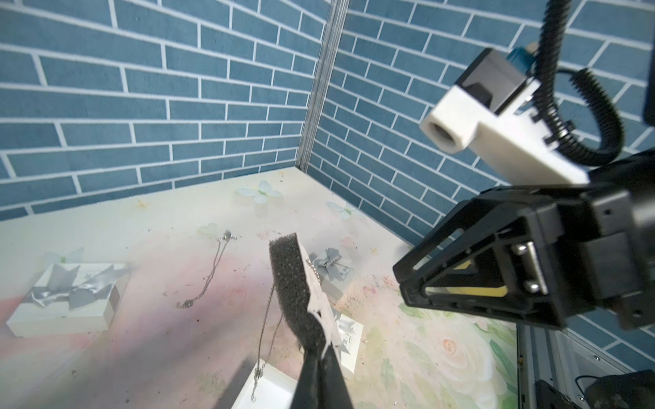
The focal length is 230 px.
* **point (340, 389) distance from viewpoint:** 69 millimeters
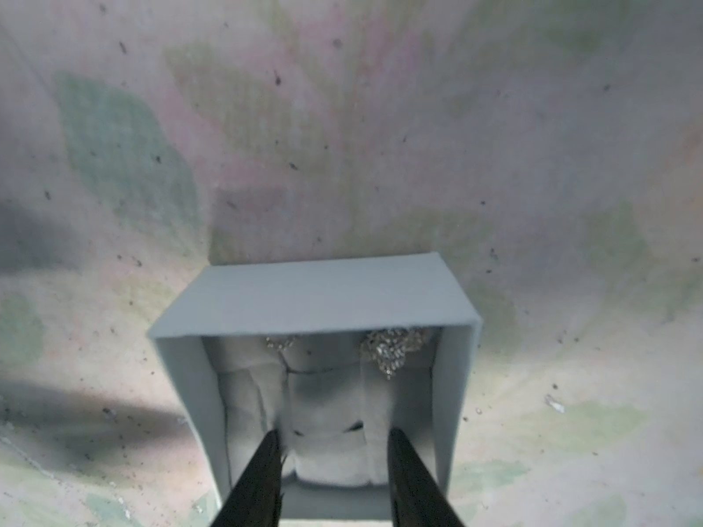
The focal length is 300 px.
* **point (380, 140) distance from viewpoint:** 80 millimeters
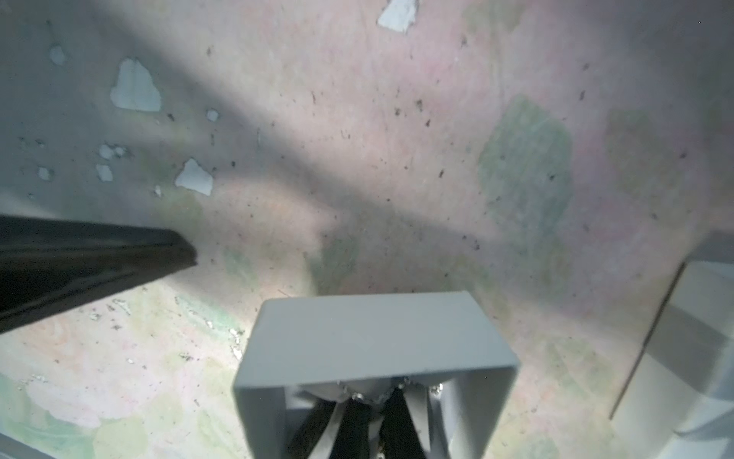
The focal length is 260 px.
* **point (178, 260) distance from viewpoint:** 109 millimeters
